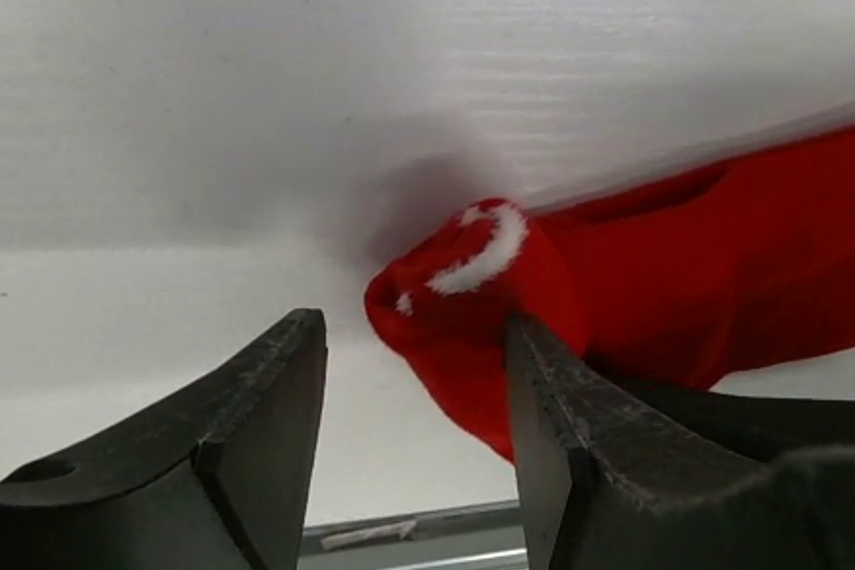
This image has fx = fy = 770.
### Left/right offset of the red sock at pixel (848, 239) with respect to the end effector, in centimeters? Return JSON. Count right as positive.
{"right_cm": 10.8}

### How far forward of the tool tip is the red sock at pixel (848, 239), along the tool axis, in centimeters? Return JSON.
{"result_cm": 3.9}

